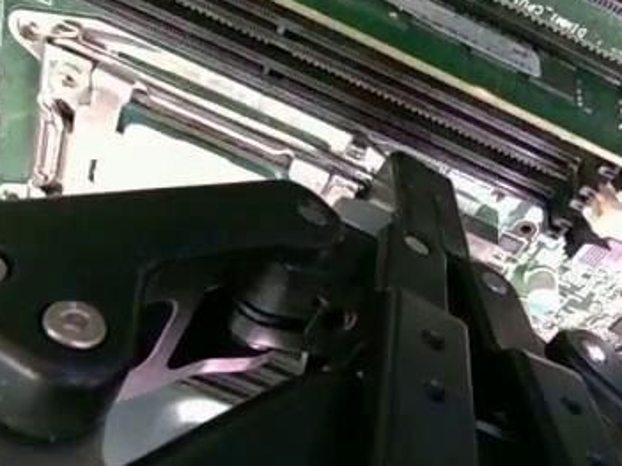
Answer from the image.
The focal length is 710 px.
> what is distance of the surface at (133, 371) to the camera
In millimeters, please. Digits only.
97
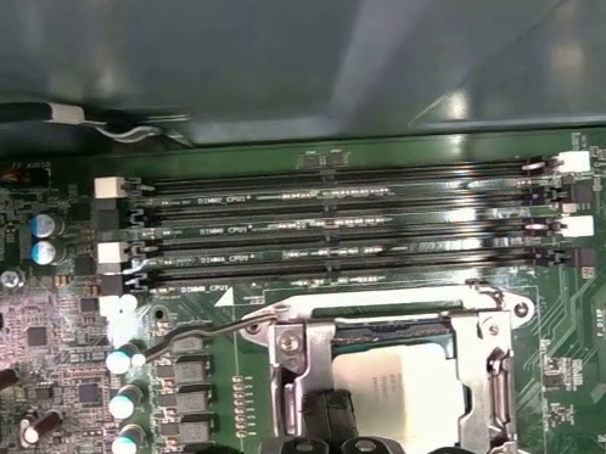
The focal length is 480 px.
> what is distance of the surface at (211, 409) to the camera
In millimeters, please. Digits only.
168
